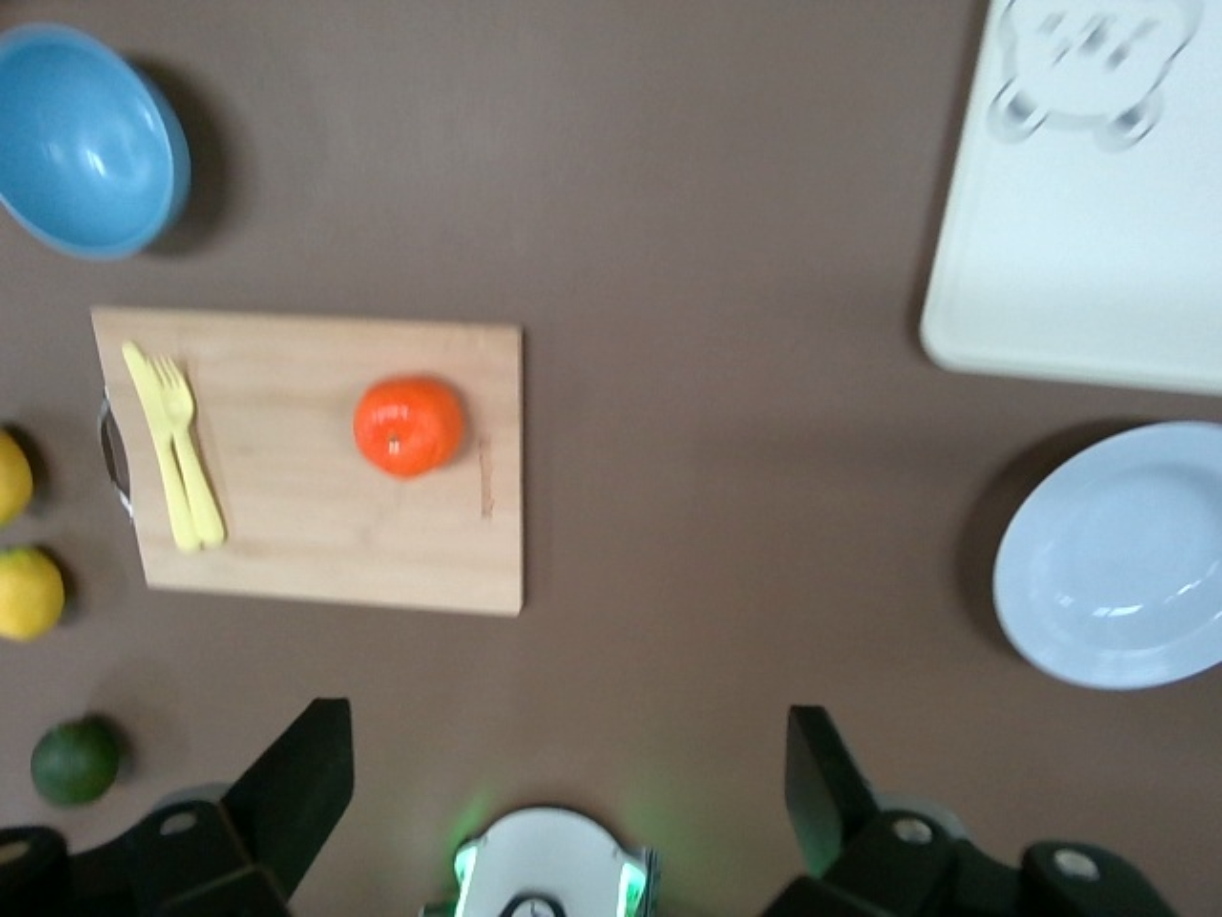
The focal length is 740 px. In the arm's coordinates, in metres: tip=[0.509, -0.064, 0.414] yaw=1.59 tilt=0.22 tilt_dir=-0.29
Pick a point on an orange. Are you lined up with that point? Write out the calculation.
Orange: at (409, 428)
Where the gripper would land: (639, 386)
Error right in the picture ≈ -0.156 m
Error up in the picture ≈ -0.015 m
Picture right, in the arm's axes = (cos(yaw), sin(yaw)) = (cos(1.59), sin(1.59)) = (-0.019, 1.000)
Picture up, in the arm's axes = (-sin(yaw), cos(yaw)) = (-1.000, -0.019)
Move = error right * picture right + error up * picture up = -0.156 * (-0.019, 1.000) + (-0.015) * (-1.000, -0.019) = (0.018, -0.156) m
Goal = tip + move = (0.509, -0.064) + (0.018, -0.156) = (0.527, -0.220) m
Distance to move = sqrt(0.018^2 + (-0.156)^2) = 0.157 m
Lined up (within 0.02 m)? 0.157 >= 0.02, so no
